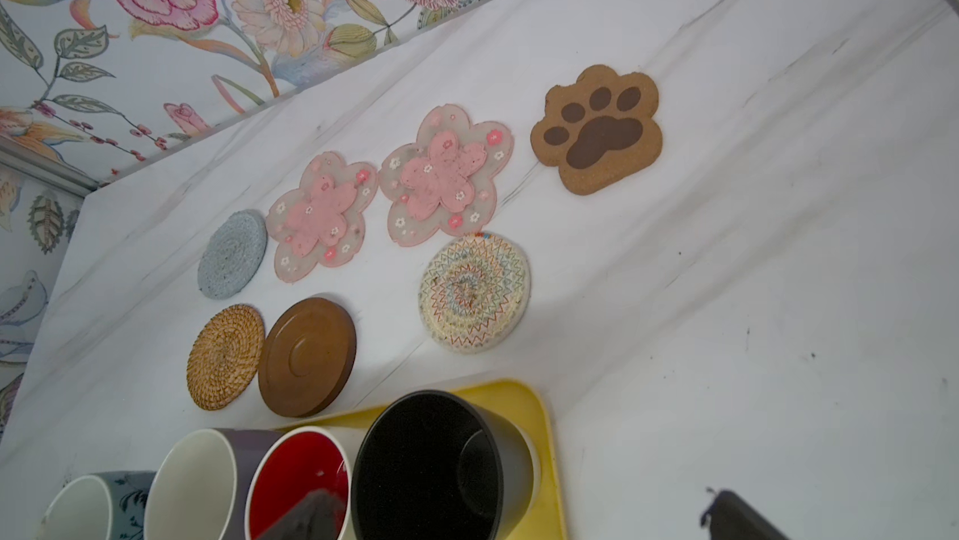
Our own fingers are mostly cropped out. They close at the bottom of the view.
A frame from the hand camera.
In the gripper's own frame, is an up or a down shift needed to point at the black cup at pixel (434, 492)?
Down
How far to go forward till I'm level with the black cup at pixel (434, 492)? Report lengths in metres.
Approx. 0.111 metres
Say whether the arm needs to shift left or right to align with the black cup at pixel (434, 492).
Left
